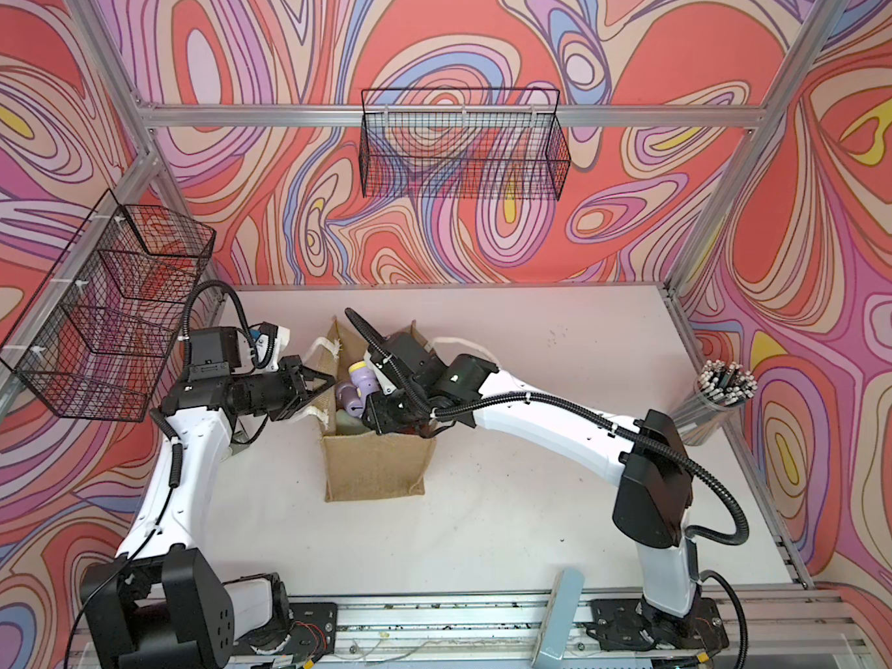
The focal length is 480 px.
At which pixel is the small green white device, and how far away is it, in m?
(236, 447), 0.928 m
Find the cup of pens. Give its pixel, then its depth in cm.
(720, 390), 82.3 cm
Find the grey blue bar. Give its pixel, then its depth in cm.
(569, 580), 77.3 cm
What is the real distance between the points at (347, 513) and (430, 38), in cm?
86.0
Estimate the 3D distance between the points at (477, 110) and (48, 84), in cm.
68.9
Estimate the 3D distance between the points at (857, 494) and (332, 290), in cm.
112.0
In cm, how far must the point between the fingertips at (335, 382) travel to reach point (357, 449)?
12.1
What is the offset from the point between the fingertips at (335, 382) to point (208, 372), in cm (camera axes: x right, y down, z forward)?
-13.7, -2.8, -15.7
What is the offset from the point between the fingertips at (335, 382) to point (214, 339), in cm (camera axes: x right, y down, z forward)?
-13.2, -7.2, -15.3
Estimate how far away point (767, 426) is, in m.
0.939
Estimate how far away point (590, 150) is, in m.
0.991
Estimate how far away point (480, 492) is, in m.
0.895
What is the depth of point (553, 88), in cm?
89.5
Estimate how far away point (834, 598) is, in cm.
78.7
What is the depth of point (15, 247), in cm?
65.4
